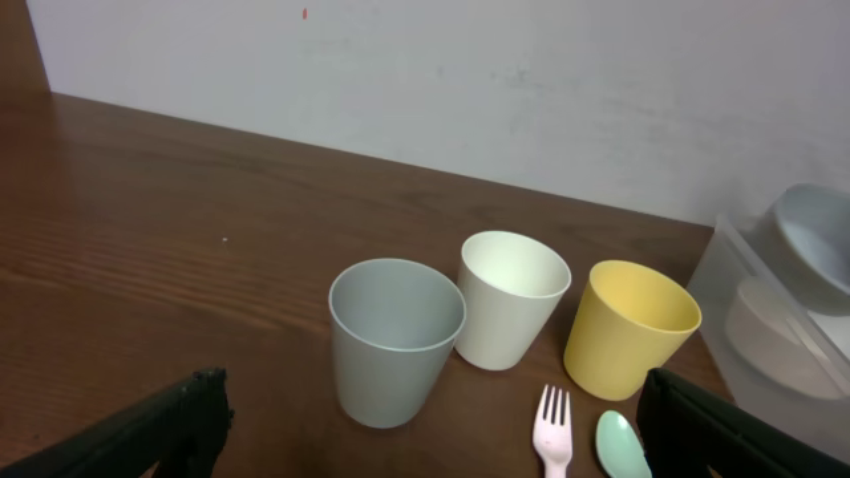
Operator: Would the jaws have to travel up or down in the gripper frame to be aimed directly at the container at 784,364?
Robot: down
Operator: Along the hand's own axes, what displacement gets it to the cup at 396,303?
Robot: 21 mm to the left; 92 mm down; 169 mm forward
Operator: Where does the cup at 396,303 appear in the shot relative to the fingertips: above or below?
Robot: above
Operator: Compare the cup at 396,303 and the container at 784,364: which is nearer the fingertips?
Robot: cup
